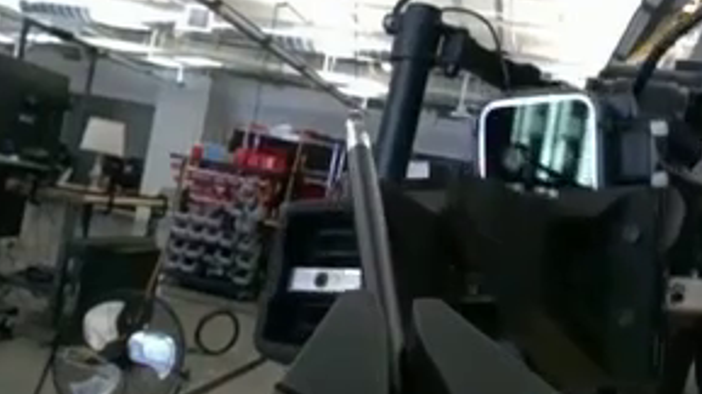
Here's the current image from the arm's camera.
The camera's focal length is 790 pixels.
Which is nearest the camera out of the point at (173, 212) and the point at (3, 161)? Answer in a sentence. The point at (173, 212) and the point at (3, 161) differ in depth, and the closer of them is the point at (3, 161).
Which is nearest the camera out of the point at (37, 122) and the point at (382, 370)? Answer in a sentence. The point at (37, 122) and the point at (382, 370) differ in depth, and the closer of them is the point at (382, 370).
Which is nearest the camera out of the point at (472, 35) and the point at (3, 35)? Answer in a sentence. The point at (472, 35) and the point at (3, 35) differ in depth, and the closer of them is the point at (472, 35).
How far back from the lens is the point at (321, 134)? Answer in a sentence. Relative to the camera, the point at (321, 134) sits at a depth of 5.50 m.
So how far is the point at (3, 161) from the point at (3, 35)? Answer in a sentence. The real-world distance between the point at (3, 161) and the point at (3, 35) is approximately 1.80 m.
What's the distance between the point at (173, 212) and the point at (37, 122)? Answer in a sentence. The actual distance between the point at (173, 212) and the point at (37, 122) is close to 1.36 m.
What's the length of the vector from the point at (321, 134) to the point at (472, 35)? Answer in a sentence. The real-world distance between the point at (321, 134) and the point at (472, 35) is approximately 4.54 m.
